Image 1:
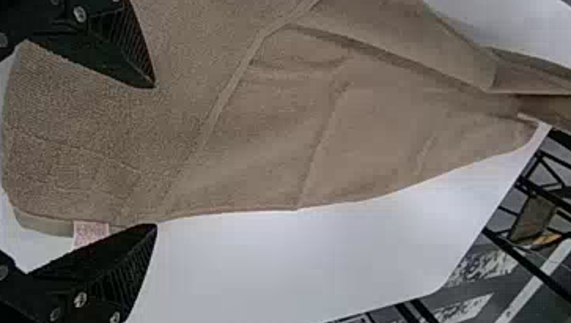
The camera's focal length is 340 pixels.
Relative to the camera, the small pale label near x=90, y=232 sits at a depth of 12 in.
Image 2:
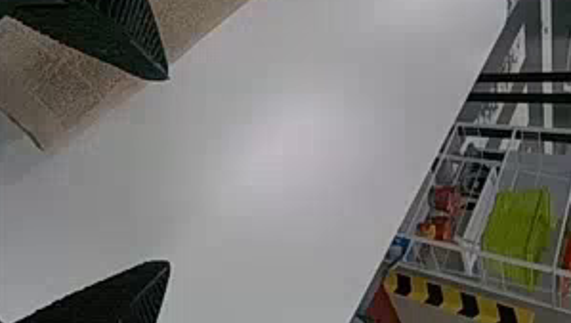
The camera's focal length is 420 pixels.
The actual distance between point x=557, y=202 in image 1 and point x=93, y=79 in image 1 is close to 72 in.
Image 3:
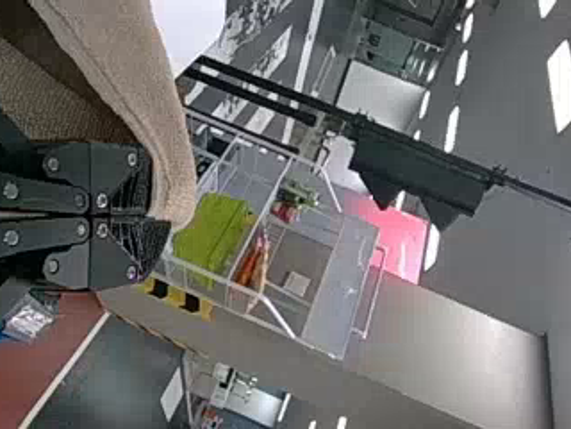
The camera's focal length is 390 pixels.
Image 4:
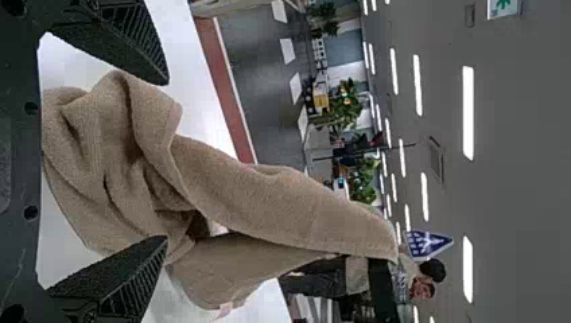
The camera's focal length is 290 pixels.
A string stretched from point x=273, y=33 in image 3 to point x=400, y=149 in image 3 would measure 90 in.
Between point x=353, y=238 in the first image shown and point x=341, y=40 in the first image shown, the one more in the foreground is point x=341, y=40 in the first image shown.
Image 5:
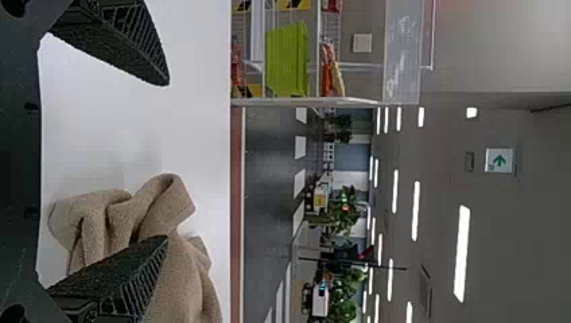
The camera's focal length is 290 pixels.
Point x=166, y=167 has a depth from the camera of 16 in.
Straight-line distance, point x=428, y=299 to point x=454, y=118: 124 in.
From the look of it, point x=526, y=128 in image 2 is 71 in from the camera.
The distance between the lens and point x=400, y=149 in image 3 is 78 in.
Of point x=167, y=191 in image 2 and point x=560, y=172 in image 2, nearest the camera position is point x=167, y=191 in image 2.
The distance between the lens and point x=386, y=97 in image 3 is 410 in.
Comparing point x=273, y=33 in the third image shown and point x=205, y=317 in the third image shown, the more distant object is point x=273, y=33 in the third image shown.
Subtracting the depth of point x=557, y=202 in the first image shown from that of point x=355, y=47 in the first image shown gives -45 in.
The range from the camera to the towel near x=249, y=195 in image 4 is 11 in.
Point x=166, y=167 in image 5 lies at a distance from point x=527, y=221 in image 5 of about 128 in.
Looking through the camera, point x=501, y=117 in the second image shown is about 155 in away.
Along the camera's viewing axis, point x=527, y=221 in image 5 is 103 in out.
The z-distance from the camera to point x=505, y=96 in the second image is 93 in.
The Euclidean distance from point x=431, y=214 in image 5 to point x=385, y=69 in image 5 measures 175 in.
